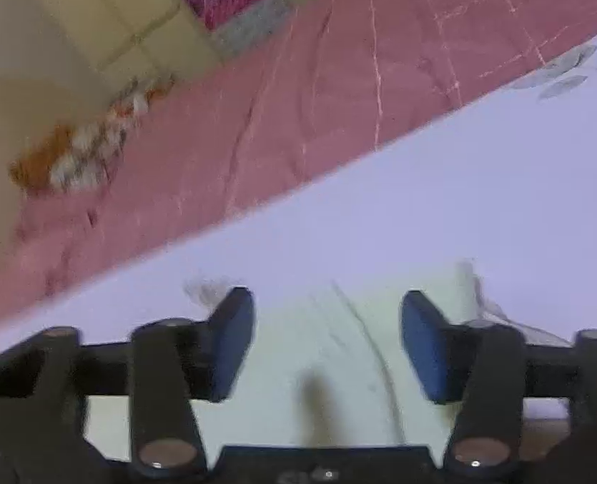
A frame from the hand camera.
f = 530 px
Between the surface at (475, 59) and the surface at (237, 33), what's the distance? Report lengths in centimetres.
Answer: 173.7 cm
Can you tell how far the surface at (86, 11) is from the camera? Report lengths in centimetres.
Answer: 226.5 cm
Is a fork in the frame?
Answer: No
